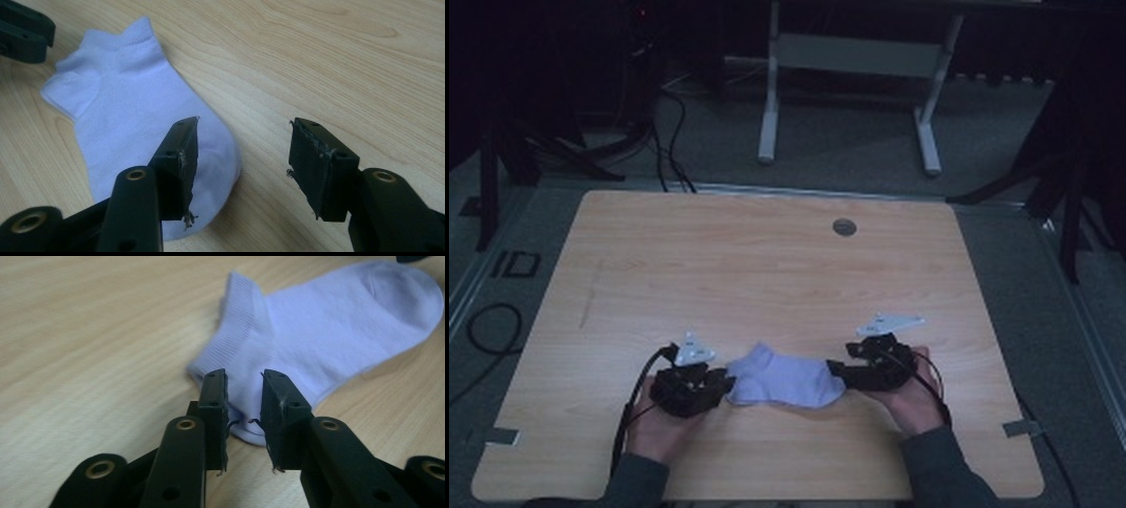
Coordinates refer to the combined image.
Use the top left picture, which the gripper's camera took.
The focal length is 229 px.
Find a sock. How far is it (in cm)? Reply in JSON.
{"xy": [131, 116], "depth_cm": 16.6}
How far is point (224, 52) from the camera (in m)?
0.188
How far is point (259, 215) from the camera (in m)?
0.130
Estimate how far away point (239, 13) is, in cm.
20.6
